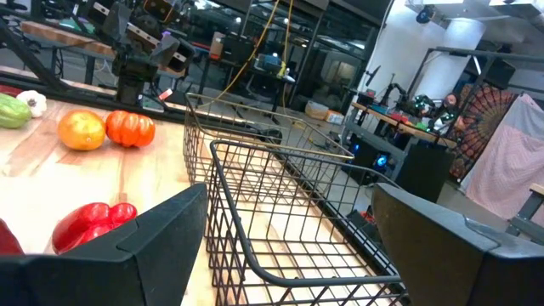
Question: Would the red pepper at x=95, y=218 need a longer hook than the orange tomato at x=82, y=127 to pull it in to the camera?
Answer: no

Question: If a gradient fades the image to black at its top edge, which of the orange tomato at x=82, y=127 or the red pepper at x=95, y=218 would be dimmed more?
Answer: the orange tomato

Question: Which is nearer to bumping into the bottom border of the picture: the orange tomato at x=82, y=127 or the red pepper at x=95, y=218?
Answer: the red pepper

